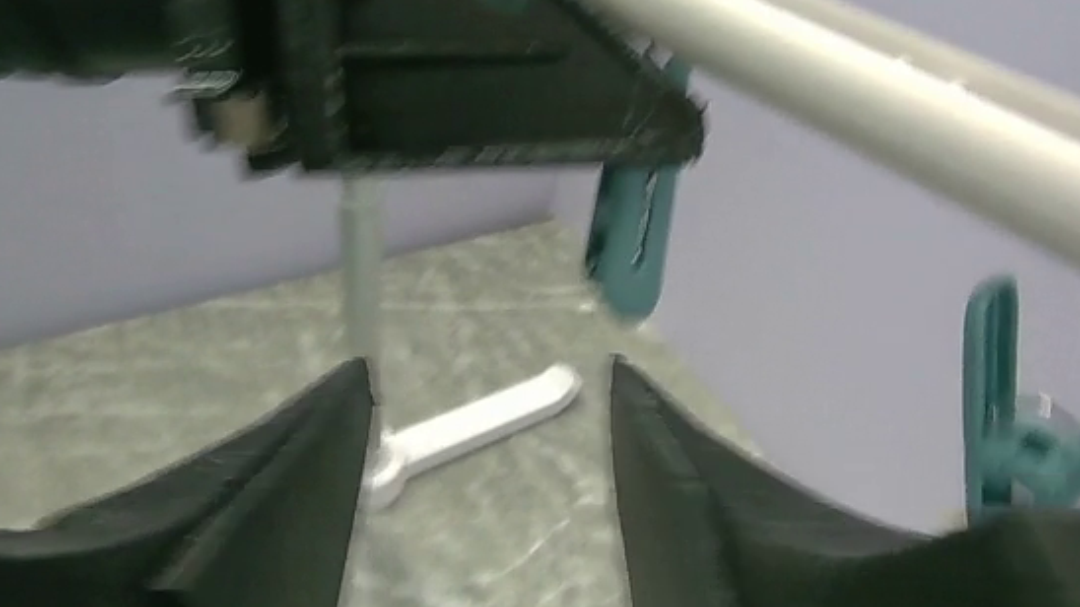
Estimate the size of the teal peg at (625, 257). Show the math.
Real size ≈ 3.4 cm
Edges: (617, 314), (639, 168)
Size in the image = √((639 - 617)² + (314 - 168)²) = 148 px
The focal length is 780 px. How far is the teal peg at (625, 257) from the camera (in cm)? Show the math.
Depth = focal length × real size / size in the image = 780 × 3.4 / 148 = 17.9 cm
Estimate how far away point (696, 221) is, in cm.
66.2
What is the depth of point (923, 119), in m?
0.125
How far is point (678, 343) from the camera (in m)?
0.719
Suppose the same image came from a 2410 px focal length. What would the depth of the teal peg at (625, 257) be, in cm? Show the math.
Depth = focal length × real size / size in the image = 2410 × 3.4 / 148 = 55.4 cm
